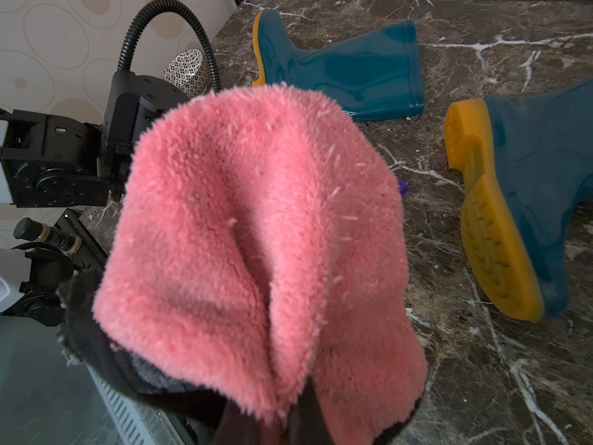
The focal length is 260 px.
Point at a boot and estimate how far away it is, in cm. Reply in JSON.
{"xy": [367, 72], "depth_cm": 41.6}
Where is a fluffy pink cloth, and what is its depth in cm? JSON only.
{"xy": [252, 290], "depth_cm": 7.1}
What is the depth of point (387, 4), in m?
0.503
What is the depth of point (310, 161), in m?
0.071
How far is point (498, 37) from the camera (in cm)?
38.8
